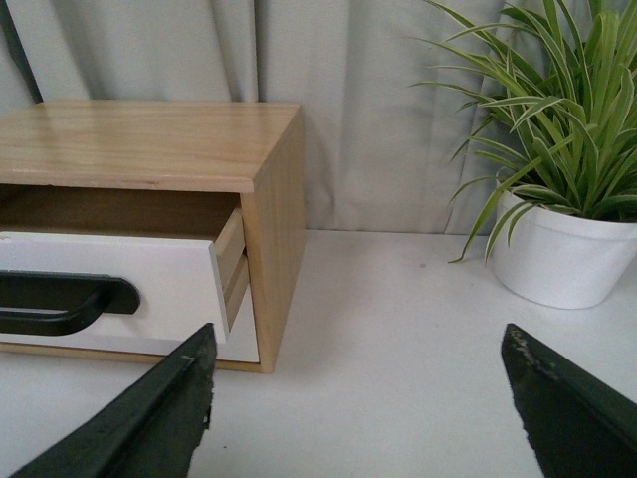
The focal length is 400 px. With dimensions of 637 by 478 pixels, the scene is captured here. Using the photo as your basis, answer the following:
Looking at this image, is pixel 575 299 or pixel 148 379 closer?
pixel 148 379

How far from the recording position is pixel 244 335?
370mm

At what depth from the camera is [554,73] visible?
443 millimetres

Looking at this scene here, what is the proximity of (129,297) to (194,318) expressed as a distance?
0.042 m

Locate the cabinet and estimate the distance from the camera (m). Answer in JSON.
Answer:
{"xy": [275, 219], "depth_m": 0.370}

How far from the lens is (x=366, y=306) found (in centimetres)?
48.8

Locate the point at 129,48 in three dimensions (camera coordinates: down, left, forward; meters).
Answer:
(-0.253, 0.244, 0.507)

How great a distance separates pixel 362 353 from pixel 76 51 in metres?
0.520

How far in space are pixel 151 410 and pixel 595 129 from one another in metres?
0.492

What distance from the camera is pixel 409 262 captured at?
0.565m

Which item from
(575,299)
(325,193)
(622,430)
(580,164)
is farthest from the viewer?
(325,193)

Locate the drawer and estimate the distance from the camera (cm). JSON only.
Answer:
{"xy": [149, 289], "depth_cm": 25.1}

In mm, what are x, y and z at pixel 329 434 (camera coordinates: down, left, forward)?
(166, -10, 343)

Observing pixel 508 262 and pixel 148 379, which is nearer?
pixel 148 379

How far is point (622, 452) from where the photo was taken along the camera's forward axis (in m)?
0.064

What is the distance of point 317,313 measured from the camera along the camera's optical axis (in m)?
0.477

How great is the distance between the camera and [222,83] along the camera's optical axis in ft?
1.669

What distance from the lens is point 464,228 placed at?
2.030 feet

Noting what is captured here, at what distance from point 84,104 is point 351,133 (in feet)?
1.168
